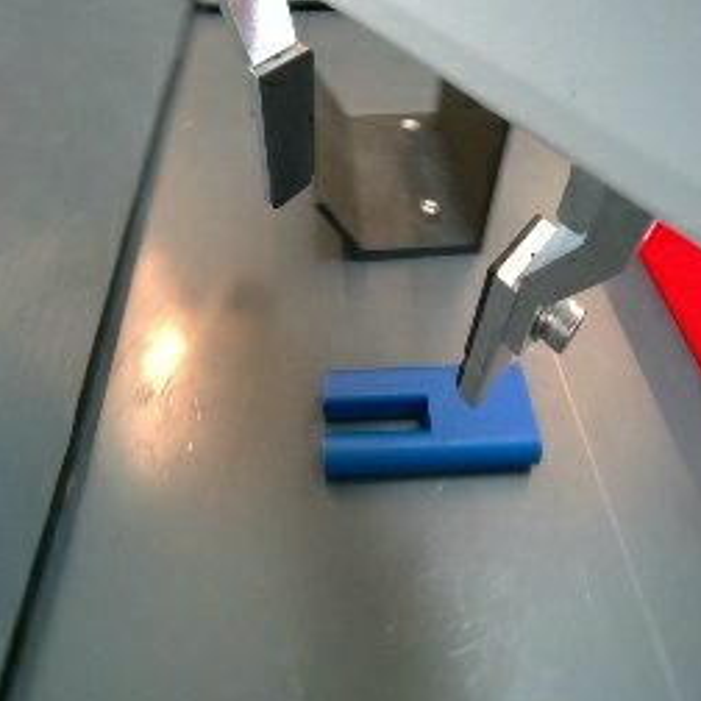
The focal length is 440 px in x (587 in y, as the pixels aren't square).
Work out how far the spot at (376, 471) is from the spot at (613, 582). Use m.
0.106 m.
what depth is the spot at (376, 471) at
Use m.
0.198 m.
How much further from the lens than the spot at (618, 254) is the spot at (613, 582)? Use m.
0.097 m.
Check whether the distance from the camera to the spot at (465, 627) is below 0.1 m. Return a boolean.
False
